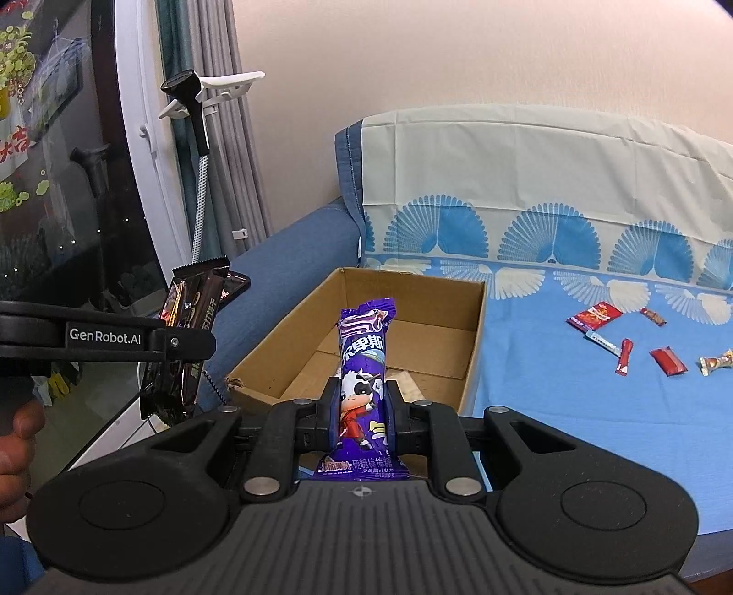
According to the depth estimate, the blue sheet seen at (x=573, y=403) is 45.1 cm from the camera.
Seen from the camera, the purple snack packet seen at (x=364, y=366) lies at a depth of 13.8 cm.
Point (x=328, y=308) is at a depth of 63.2 cm.
